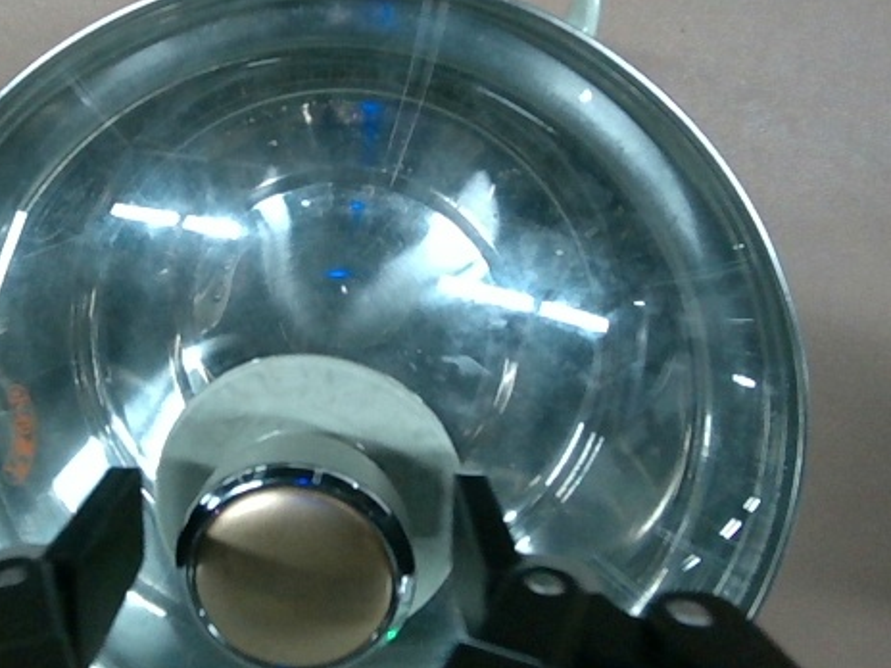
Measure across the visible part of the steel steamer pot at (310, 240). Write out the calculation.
Actual size ~ 17.0 cm
Opposite edges: (130, 7), (460, 630)
Size in pixels = sqrt((460 - 130)**2 + (630 - 7)**2) = 705 px
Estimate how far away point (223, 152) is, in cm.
20.1
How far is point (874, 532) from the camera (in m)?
0.329
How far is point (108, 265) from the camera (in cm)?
20.7
